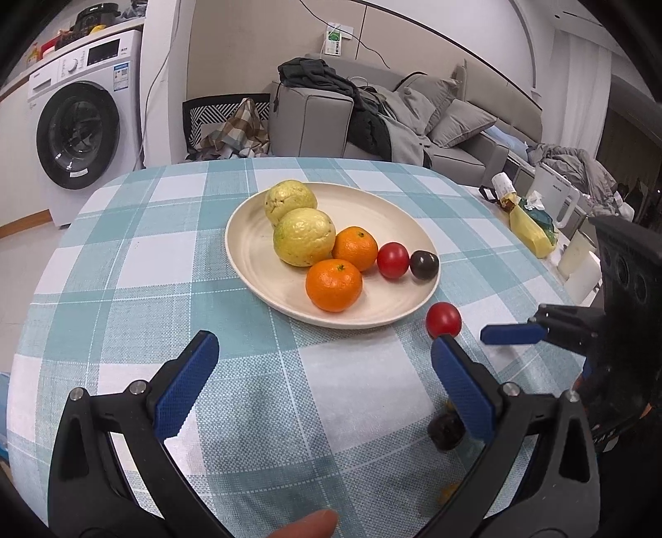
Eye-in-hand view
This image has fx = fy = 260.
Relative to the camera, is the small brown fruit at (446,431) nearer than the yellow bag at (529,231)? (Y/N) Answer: Y
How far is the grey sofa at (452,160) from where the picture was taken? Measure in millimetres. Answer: I'd estimate 1124 mm.
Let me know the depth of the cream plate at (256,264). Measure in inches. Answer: About 8.4 in from the camera.
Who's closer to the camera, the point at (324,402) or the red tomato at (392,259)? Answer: I'd say the point at (324,402).
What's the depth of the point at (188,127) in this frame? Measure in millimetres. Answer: 1172 mm or so.
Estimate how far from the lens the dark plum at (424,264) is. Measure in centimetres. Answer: About 20.5 cm from the camera.
